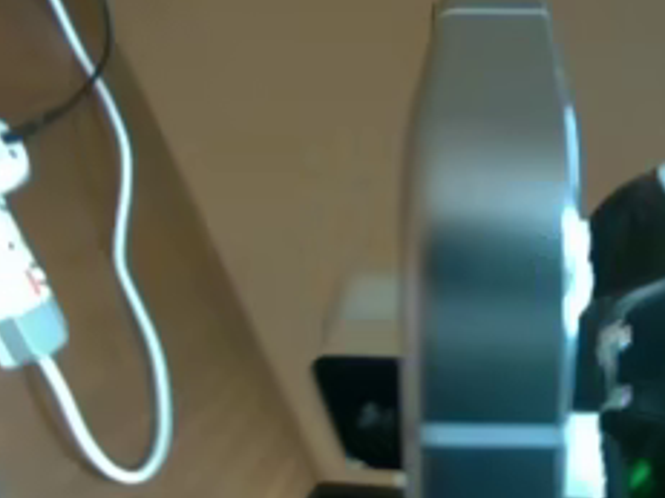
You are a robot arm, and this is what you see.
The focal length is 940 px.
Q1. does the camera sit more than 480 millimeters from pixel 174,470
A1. yes

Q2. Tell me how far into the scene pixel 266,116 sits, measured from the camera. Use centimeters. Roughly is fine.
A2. roughly 97 centimeters

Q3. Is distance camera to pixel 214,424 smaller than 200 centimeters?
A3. yes

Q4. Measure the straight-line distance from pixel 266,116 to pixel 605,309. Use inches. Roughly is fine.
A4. roughly 29 inches

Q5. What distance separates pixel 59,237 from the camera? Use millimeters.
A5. roughly 732 millimeters

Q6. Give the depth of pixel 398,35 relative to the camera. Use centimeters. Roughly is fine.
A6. roughly 93 centimeters

